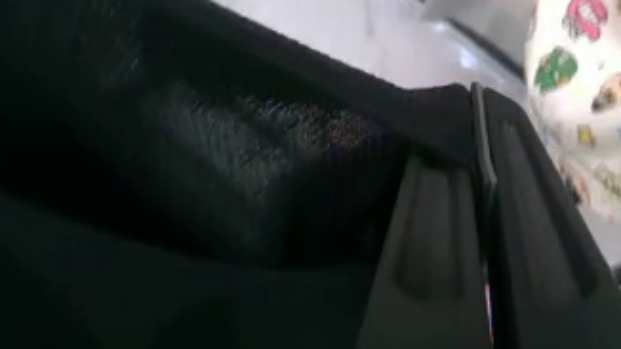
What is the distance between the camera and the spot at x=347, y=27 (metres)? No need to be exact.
1.45 m
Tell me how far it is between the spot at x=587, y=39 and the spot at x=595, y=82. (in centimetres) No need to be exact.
6 cm
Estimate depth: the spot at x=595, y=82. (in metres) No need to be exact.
0.55 m
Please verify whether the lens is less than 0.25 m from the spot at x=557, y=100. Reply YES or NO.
NO
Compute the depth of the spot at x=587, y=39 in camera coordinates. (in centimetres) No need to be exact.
59 cm
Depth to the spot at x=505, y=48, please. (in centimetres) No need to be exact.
148 cm
